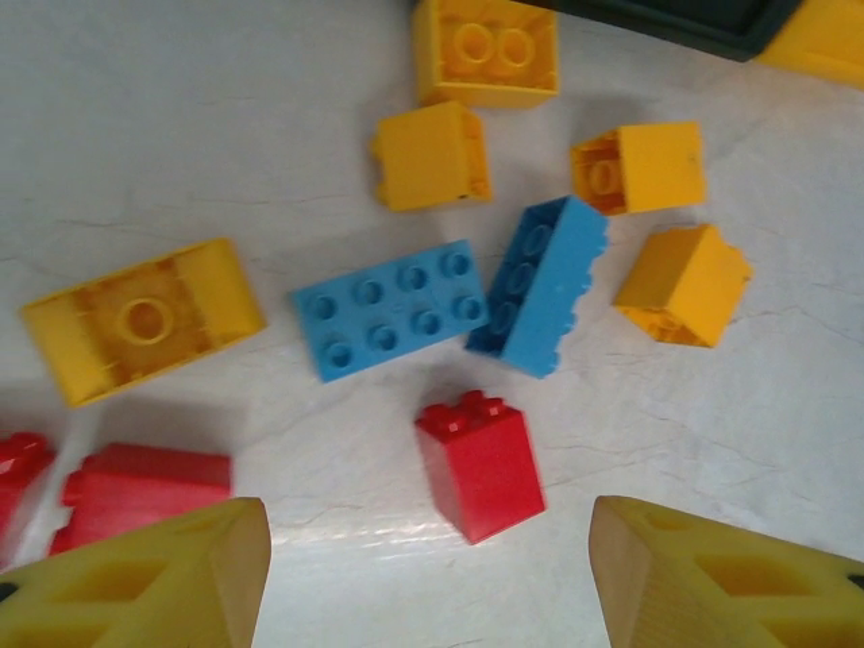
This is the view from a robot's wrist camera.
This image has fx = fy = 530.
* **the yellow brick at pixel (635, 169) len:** 4.8 cm.
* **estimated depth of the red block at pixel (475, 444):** 17.8 cm.
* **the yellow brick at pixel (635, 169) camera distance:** 19.4 cm.
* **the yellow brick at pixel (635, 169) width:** 3.1 cm.
